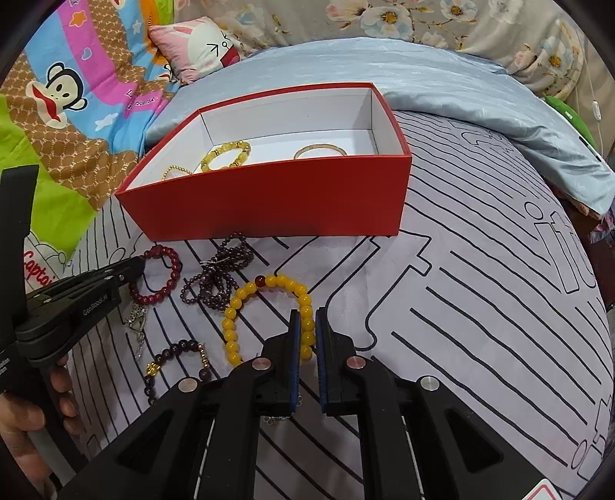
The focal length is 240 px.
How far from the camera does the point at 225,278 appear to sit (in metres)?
0.16

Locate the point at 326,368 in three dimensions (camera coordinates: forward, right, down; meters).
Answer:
(0.072, 0.006, 0.036)

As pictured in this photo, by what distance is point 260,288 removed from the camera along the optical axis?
0.16 metres

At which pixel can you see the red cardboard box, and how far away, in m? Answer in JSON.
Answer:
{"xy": [269, 208], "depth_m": 0.153}

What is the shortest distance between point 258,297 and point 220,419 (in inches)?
4.24

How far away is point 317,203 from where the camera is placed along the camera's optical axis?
0.15 metres

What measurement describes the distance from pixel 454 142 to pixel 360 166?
0.697ft

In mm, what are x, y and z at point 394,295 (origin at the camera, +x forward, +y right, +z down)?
(140, 53, 23)

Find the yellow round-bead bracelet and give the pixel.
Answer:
(269, 315)

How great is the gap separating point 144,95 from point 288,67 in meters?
0.41

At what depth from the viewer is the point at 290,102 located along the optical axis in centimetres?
24.5

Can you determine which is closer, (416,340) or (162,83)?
(416,340)

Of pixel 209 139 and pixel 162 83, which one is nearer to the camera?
pixel 209 139

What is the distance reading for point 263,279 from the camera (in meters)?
0.15

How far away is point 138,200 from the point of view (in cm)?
15.2

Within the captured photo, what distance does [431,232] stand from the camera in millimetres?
161

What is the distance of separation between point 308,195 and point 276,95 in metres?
0.19

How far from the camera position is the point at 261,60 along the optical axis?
2.025ft
